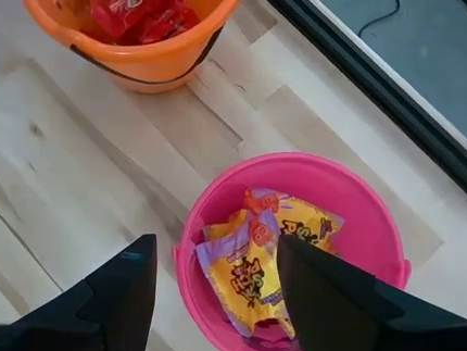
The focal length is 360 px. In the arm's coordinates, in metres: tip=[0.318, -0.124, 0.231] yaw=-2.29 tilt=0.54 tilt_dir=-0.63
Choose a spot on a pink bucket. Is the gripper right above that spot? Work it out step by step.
Pink bucket: pixel (299, 174)
Spot straight below the gripper: (217, 254)
Offset right in the picture ≈ 0.059 m
Offset up in the picture ≈ 0.058 m
Picture right, in the arm's axes = (cos(yaw), sin(yaw)) = (cos(-2.29), sin(-2.29)) = (-0.659, -0.752)
Picture up, in the arm's axes = (-sin(yaw), cos(yaw)) = (0.752, -0.659)
Move = offset right × picture right + offset up × picture up = 0.059 × (-0.659, -0.752) + 0.058 × (0.752, -0.659) = (0.005, -0.083) m
Target = tip + move = (0.318, -0.124) + (0.005, -0.083) = (0.323, -0.207) m
Length of the move = √(0.005² + (-0.083)²) = 0.083 m
Lined up (within 0.02 m)? 0.083 ≥ 0.02, so no
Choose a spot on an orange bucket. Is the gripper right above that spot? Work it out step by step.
Orange bucket: pixel (149, 69)
Spot straight below the gripper: (217, 254)
Offset right in the picture ≈ -0.048 m
Offset up in the picture ≈ 0.127 m
Picture right, in the arm's axes = (cos(yaw), sin(yaw)) = (cos(-2.29), sin(-2.29)) = (-0.659, -0.752)
Picture up, in the arm's axes = (-sin(yaw), cos(yaw)) = (0.752, -0.659)
Move = offset right × picture right + offset up × picture up = -0.048 × (-0.659, -0.752) + 0.127 × (0.752, -0.659) = (0.127, -0.048) m
Target = tip + move = (0.318, -0.124) + (0.127, -0.048) = (0.445, -0.172) m
Length of the move = √(0.127² + (-0.048)²) = 0.136 m
Lined up (within 0.02 m)? 0.136 ≥ 0.02, so no
